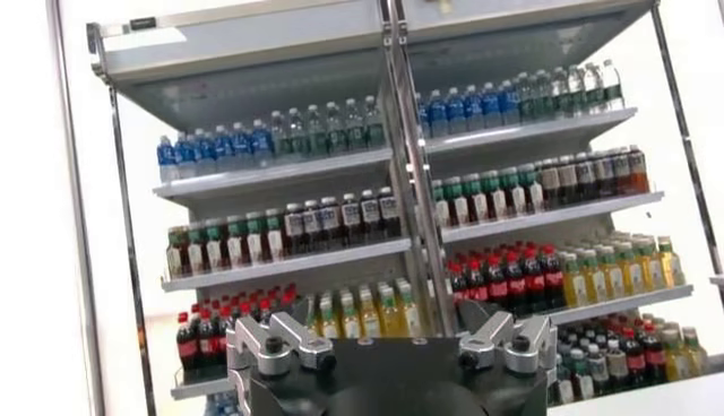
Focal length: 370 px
The z-distance from the camera to pixel (679, 62) is 2.04 m.
For pixel (601, 189) versus pixel (146, 367), the deeper object is pixel (601, 189).
From the viewpoint of this photo, pixel (684, 231) is 1.97 m away.
